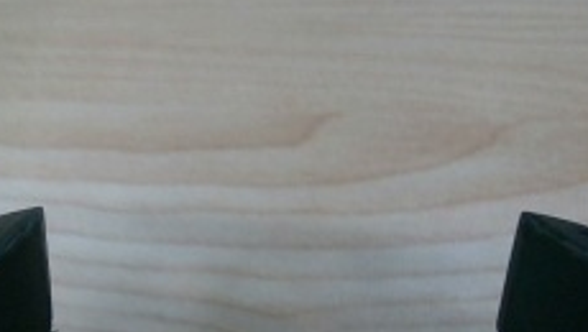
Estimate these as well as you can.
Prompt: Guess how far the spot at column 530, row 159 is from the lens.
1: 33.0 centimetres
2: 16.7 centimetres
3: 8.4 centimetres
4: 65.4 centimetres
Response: 2

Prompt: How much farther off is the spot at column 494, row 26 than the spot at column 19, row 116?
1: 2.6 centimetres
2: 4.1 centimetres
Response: 1

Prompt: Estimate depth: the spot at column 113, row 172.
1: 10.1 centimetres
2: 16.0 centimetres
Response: 2

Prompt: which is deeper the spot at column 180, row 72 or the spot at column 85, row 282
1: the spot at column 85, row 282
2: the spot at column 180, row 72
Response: 2

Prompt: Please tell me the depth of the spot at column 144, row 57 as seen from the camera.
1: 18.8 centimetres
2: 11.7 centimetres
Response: 1

